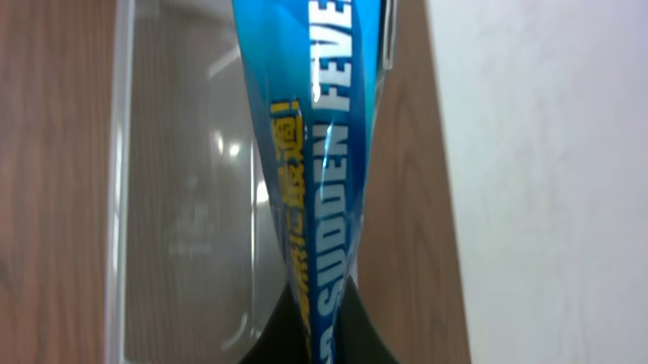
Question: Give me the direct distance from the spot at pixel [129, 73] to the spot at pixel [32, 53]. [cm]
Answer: A straight line from the spot at pixel [129, 73] to the spot at pixel [32, 53] would be 5.5 centimetres long.

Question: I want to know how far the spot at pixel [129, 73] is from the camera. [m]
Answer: The z-distance from the camera to the spot at pixel [129, 73] is 0.247 metres.

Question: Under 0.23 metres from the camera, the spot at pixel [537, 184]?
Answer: No

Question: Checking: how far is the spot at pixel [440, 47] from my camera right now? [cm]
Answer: The depth of the spot at pixel [440, 47] is 52.9 centimetres.

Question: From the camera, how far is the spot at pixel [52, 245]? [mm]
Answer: The spot at pixel [52, 245] is at a depth of 210 millimetres.

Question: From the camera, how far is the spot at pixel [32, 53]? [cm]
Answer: The distance from the camera to the spot at pixel [32, 53] is 21.2 centimetres.

